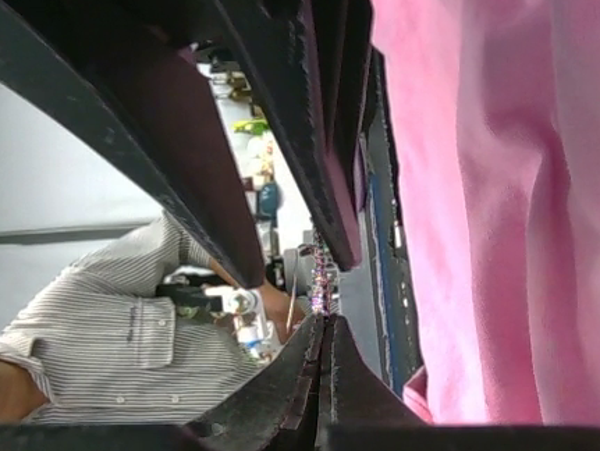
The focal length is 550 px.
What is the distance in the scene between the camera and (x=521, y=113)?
0.498 ft

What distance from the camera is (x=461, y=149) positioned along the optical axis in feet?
0.573

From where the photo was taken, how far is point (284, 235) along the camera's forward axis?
98.80 inches

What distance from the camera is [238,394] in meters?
0.091

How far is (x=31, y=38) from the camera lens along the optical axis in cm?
11.0

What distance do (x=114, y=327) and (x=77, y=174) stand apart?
1968 millimetres

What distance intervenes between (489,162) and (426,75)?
0.120 metres

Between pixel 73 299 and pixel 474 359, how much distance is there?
1.045m

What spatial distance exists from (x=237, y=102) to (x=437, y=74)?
8.999 feet

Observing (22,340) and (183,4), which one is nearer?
(183,4)

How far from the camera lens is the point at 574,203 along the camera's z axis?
0.135 metres

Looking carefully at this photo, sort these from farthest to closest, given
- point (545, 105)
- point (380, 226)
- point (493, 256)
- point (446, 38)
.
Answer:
point (380, 226), point (446, 38), point (493, 256), point (545, 105)

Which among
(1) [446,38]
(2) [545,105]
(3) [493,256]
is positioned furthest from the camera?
(1) [446,38]

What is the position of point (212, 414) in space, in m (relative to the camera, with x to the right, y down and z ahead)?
(-0.013, 0.029, 0.084)

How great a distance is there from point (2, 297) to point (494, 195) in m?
2.983

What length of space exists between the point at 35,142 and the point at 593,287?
316.2cm

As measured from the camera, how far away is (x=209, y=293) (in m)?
1.197

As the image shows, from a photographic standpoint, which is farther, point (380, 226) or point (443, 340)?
point (380, 226)

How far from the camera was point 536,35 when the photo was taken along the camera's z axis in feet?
0.489

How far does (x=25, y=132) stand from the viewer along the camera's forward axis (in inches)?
115.83

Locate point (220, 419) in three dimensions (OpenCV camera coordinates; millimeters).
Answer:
(-12, 28, 80)

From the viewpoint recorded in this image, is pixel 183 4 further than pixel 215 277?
No

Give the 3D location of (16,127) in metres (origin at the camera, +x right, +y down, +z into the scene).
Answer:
(-1.452, -0.499, 2.955)
